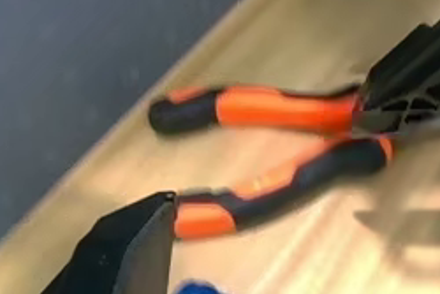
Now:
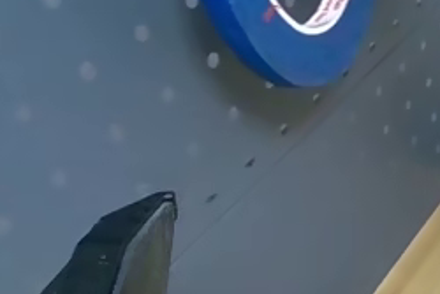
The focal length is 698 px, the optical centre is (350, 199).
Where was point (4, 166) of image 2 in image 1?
out of view
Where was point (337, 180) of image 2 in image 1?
out of view
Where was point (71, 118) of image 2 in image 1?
out of view
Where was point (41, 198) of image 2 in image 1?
out of view
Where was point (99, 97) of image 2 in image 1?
out of view
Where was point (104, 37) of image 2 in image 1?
out of view
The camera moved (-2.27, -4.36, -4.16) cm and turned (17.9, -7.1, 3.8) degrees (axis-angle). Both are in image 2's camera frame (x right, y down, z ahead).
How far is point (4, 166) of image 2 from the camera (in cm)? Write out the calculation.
Match in image 1: out of view, so can't triangulate
Estimated depth ≈ 21.1 cm
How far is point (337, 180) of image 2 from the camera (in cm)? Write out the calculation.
Match in image 1: out of view, so can't triangulate
Estimated depth ≈ 36.9 cm
